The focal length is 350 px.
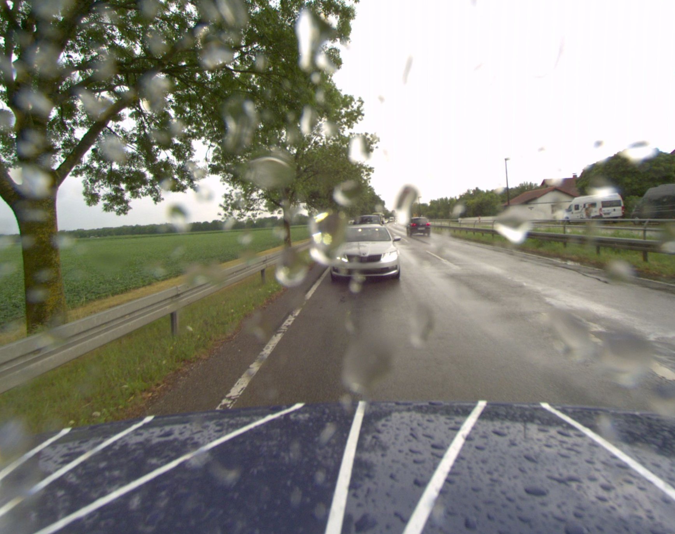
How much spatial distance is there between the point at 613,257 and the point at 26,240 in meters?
15.7

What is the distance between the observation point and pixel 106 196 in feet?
35.6

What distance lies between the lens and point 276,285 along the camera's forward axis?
8995mm

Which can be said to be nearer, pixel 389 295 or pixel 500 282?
pixel 389 295

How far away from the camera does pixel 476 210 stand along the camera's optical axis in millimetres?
61568

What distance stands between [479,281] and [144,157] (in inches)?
412

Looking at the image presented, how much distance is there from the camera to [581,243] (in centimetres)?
1144

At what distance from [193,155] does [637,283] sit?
12.2 m

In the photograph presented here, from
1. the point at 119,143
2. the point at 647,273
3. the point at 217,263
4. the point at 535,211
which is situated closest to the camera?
the point at 647,273

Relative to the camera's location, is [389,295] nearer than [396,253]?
Yes

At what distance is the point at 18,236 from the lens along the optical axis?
6.57 metres

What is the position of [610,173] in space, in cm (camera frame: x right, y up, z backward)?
(2540, 860, -3042)

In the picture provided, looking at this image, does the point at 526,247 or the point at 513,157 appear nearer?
the point at 526,247

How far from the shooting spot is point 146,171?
11702mm

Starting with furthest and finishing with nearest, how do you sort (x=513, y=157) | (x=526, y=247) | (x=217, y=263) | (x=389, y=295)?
1. (x=217, y=263)
2. (x=513, y=157)
3. (x=526, y=247)
4. (x=389, y=295)

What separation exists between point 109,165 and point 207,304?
25.7ft

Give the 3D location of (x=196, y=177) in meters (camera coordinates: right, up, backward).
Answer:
(-4.30, 2.76, -10.97)

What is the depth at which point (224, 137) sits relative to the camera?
1008cm

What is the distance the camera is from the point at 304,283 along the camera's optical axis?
9.72 metres

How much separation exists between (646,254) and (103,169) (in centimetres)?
1556

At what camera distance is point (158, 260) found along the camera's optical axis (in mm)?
31054

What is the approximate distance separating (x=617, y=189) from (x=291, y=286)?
35373mm

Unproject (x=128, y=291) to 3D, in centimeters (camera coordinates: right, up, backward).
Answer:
(-964, -104, -1754)
